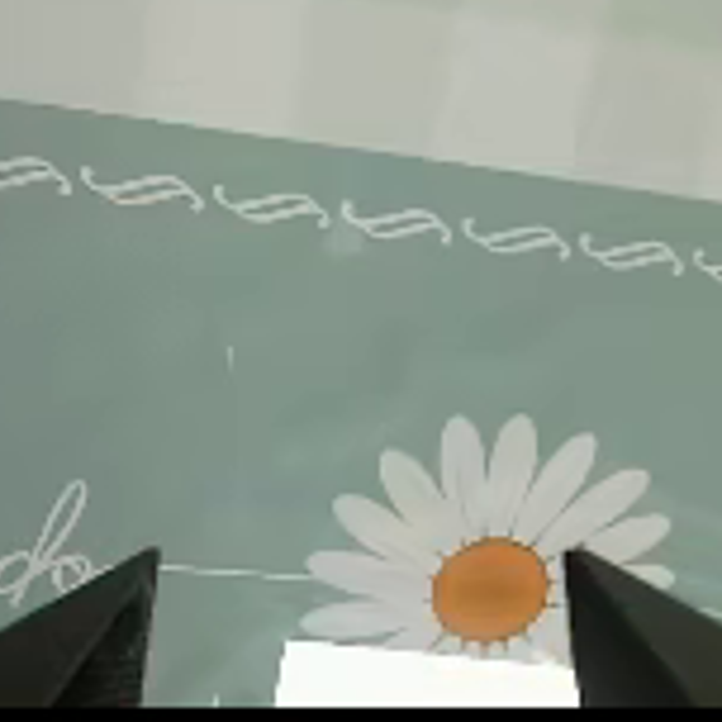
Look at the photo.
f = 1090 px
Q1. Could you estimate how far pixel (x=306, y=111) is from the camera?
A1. 0.299 m

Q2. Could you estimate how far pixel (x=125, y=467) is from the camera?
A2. 0.323 m

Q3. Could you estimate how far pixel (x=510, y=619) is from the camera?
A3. 0.357 m

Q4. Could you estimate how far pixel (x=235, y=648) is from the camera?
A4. 0.346 m

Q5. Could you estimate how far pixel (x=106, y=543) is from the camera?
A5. 0.329 m

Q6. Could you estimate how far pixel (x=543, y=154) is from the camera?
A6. 0.312 m

